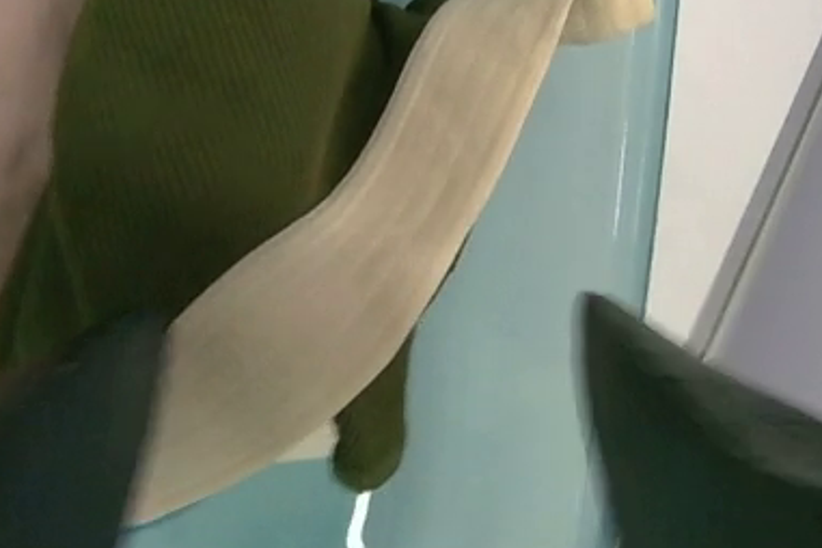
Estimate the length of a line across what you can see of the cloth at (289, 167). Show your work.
Actual size ≈ 9.2 cm
Endpoints: (71, 45), (451, 259)
Size in the image = sqrt((451 - 71)^2 + (259 - 45)^2) = 436 px
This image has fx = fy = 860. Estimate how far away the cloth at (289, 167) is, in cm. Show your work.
Depth = focal length * actual size / size in the image = 860 * 9.2 / 436 = 18.1 cm
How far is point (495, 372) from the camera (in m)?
0.345
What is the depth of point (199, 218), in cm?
17.0
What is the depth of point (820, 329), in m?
0.430
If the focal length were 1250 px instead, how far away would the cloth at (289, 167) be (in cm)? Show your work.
Depth = focal length * actual size / size in the image = 1250 * 9.2 / 436 = 26.4 cm
